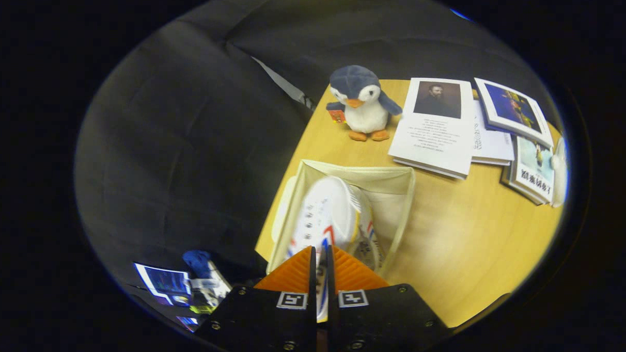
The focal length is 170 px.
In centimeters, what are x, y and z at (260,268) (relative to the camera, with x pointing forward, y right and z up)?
(111.8, -43.5, -84.3)

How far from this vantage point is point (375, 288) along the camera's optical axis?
0.072 m

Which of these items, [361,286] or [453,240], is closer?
[361,286]

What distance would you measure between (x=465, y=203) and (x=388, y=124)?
1.027 ft

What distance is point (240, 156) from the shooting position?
2.733 ft

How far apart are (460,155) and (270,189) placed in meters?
0.990

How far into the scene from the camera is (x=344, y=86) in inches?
10.75

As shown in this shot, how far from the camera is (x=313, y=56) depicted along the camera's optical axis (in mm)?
548

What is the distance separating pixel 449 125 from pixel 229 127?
0.862 meters

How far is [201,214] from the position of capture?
72.6cm

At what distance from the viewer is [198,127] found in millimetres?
619

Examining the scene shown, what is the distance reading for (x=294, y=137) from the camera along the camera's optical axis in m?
1.046

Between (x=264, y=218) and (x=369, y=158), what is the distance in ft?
2.852

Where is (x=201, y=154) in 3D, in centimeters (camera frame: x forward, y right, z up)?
(66.9, -52.7, 11.9)

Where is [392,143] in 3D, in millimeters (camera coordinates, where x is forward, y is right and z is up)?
(328, 169, 81)

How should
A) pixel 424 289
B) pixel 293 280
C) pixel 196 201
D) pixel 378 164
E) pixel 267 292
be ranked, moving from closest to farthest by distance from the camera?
pixel 267 292, pixel 293 280, pixel 424 289, pixel 378 164, pixel 196 201

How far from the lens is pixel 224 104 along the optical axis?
26.62 inches

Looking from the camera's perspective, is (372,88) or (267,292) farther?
(372,88)

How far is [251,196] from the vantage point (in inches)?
37.39

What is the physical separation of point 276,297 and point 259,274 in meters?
1.434

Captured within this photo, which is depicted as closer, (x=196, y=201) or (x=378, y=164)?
(x=378, y=164)

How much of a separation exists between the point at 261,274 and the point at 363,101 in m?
1.494

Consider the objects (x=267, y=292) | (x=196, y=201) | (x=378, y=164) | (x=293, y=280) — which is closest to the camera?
(x=267, y=292)
